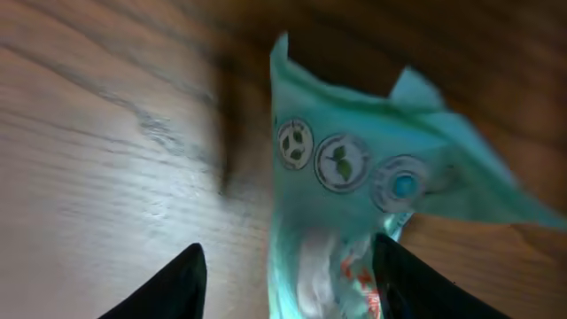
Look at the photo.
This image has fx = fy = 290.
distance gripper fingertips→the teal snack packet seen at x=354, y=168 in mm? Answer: 42 mm.
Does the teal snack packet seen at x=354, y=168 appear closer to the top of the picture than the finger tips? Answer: Yes.
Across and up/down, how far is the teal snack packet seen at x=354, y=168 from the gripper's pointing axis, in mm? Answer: 27 mm right / 24 mm up.
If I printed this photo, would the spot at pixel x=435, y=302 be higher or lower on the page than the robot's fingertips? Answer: Lower.
